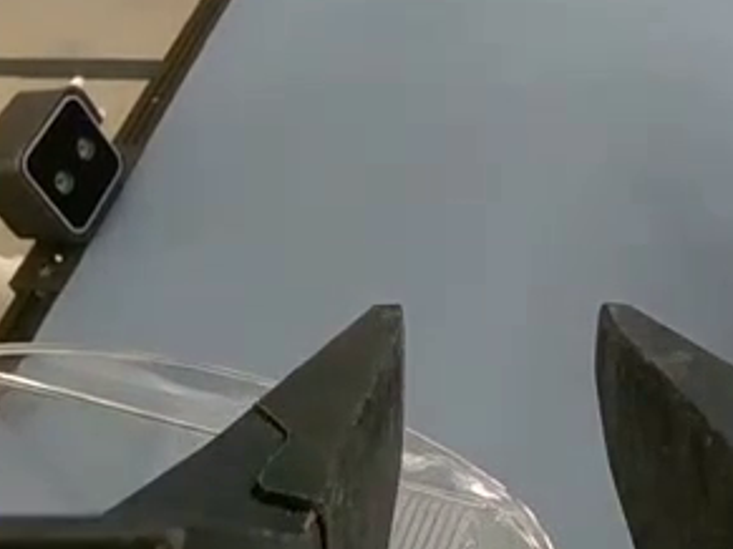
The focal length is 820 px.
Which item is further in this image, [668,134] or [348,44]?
[348,44]

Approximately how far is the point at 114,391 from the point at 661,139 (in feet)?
0.753

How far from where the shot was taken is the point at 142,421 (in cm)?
29.0

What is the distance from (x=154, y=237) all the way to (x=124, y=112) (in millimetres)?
94

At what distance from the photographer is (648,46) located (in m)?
0.366

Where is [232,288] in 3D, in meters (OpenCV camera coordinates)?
(-0.050, 0.005, 0.326)

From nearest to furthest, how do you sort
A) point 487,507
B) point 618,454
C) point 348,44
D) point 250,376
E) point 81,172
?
point 618,454, point 487,507, point 250,376, point 81,172, point 348,44

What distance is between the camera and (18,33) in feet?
7.989

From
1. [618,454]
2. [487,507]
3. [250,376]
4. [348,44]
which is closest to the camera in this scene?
[618,454]

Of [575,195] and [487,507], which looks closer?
[487,507]

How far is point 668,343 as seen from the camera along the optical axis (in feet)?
0.302

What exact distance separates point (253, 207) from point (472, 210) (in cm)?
9.2

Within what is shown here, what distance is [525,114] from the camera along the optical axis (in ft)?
1.158

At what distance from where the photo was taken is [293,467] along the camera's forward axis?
6.8cm

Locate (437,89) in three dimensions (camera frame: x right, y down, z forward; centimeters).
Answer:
(3.3, -8.5, 37.6)

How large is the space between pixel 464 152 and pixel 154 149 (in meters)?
0.144

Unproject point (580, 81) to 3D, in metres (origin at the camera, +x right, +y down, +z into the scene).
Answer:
(0.095, -0.086, 0.359)

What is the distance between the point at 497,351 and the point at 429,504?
0.062 meters

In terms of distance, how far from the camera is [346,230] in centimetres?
33.2

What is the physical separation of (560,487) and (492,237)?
102mm

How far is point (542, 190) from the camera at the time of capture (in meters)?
0.324

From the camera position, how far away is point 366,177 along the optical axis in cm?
34.8

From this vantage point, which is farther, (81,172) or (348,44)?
(348,44)
